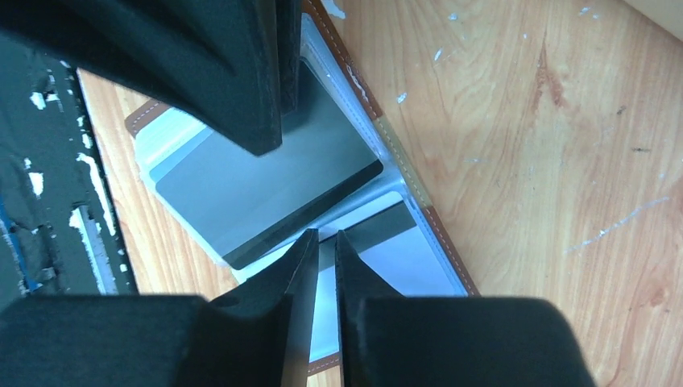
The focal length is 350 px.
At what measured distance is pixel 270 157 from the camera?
0.455ft

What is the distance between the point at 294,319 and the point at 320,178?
66 millimetres

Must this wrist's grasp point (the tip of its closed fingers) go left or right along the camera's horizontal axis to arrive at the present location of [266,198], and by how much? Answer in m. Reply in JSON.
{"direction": "left", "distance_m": 0.025}

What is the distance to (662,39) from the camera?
0.125m

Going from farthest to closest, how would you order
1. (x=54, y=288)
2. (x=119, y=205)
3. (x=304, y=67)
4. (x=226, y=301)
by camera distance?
(x=54, y=288) > (x=119, y=205) > (x=304, y=67) > (x=226, y=301)

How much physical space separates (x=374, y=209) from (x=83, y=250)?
6.47 inches

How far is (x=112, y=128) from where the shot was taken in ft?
0.539

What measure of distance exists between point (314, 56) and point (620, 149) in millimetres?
127

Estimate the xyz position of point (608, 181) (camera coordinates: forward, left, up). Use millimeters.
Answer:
(143, -112, 4)

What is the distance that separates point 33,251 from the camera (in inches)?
7.60

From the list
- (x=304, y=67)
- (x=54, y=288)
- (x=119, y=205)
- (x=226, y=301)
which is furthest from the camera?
(x=54, y=288)

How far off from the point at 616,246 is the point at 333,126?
13.5 cm

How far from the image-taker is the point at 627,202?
0.474 ft

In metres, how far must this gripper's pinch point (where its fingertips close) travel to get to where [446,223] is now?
0.056

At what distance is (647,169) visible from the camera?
0.457 ft

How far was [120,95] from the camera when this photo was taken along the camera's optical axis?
15.9 cm

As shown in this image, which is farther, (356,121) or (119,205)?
(119,205)

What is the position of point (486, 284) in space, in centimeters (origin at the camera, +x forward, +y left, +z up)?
(16.5, -7.0, -4.4)

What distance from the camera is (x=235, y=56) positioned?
86 millimetres

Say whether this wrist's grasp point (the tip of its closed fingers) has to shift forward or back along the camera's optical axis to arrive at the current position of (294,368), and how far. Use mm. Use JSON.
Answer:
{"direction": "back", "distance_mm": 62}

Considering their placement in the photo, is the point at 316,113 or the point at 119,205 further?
the point at 119,205

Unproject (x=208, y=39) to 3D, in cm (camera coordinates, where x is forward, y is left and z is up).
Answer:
(8.3, 3.1, 3.6)

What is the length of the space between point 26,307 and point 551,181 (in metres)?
0.165

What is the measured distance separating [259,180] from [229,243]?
3.5 cm

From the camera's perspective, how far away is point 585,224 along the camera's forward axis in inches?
5.89

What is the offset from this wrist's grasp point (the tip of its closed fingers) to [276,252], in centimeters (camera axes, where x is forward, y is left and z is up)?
(0.8, 2.2, -0.8)

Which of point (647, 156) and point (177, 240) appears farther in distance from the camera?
point (177, 240)
